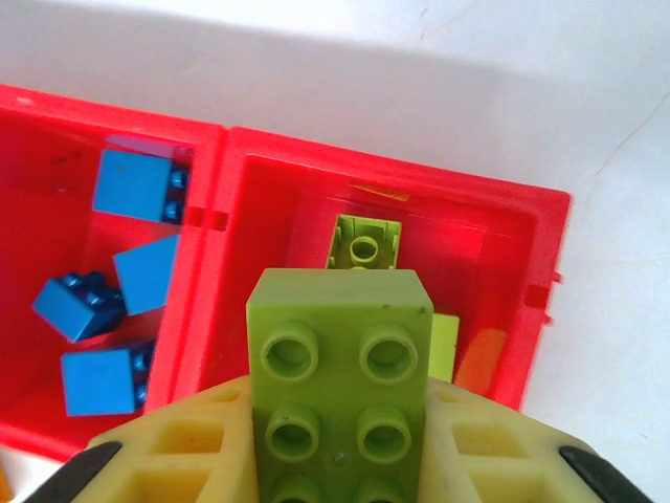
Which should a helper touch first if told to work through the objects from left to right in this photo, the blue lego near (82, 308) or the light green plastic brick near (340, 337)?
=> the blue lego
If this photo were flipped vertically, which side of the light green plastic brick near (340, 337) would the blue lego near (82, 308) appear on, right or left?
=> left
Does a leftward nudge carry the small blue brick near (142, 266) away from the centre or toward the centre of the image?
=> away from the centre
